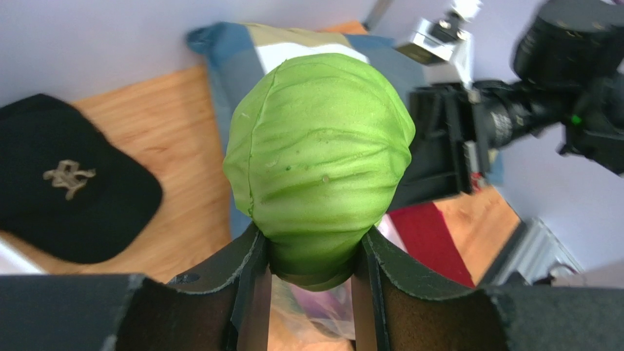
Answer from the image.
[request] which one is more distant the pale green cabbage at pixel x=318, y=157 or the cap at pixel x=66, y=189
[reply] The cap, it's more distant.
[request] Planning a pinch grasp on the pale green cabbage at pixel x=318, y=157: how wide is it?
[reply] Around 6.6 cm across.
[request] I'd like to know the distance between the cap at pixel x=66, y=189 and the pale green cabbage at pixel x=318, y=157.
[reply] The distance is about 43.3 cm.
